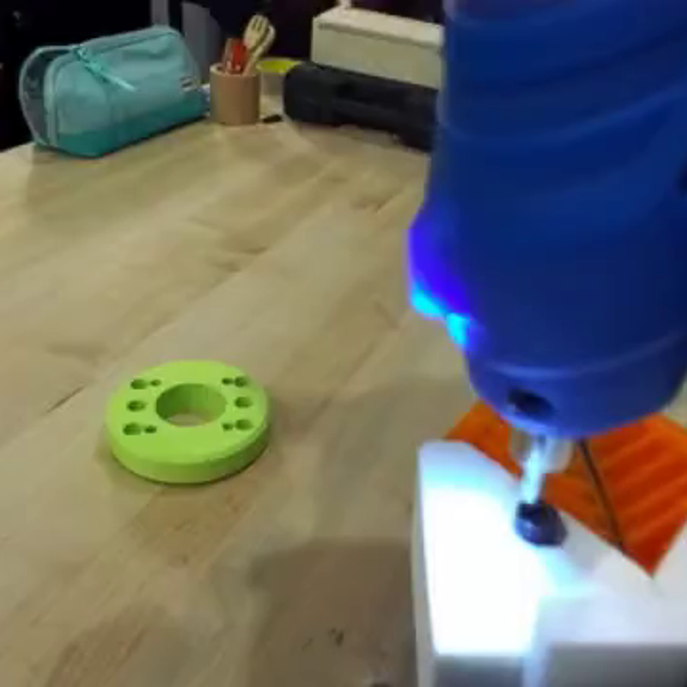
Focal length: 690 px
Q1. Check whether the width of the teal pouch at (x=111, y=88) is under 7.5 cm. Yes or no?
A1. No.

Q2. How long does the teal pouch at (x=111, y=88) measure from end to end?
A2. 21.2 cm.

